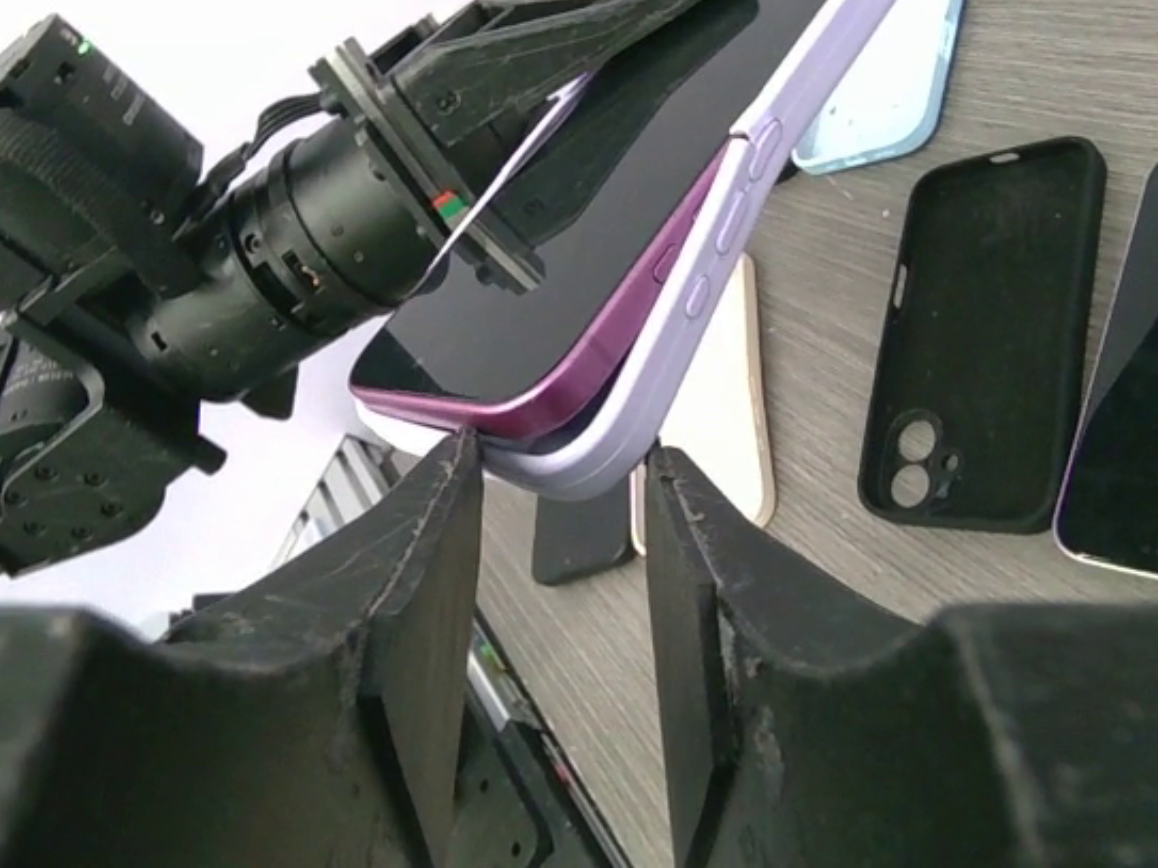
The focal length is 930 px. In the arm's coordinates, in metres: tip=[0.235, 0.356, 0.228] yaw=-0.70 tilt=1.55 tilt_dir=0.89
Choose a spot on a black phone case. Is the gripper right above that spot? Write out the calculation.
Black phone case: at (986, 312)
Going straight down, the gripper lands at: (561, 463)
Error right in the picture ≈ 0.006 m
Error up in the picture ≈ 0.149 m
Picture right, in the arm's axes = (cos(yaw), sin(yaw)) = (cos(-0.70), sin(-0.70)) = (0.765, -0.644)
Picture up, in the arm's axes = (-sin(yaw), cos(yaw)) = (0.644, 0.765)
Move = error right × picture right + error up × picture up = 0.006 × (0.765, -0.644) + 0.149 × (0.644, 0.765) = (0.101, 0.110) m
Goal = tip + move = (0.235, 0.356) + (0.101, 0.110) = (0.336, 0.466) m
Length of the move = √(0.101² + 0.110²) = 0.149 m
Lined up (within 0.02 m)? 0.149 ≥ 0.02, so no
